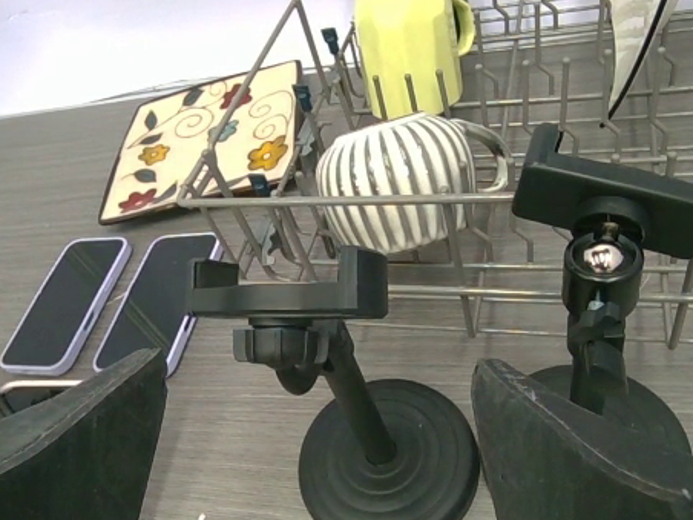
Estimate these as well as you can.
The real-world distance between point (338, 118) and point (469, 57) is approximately 0.146 m.
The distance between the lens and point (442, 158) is 0.357 m.
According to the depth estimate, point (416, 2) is 0.461 m from the camera.
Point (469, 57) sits 0.624 m from the camera.
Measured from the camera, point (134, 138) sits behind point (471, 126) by 0.280 m.
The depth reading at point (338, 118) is 0.630 m.
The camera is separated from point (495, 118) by 0.546 m.
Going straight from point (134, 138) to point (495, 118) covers 0.397 m.
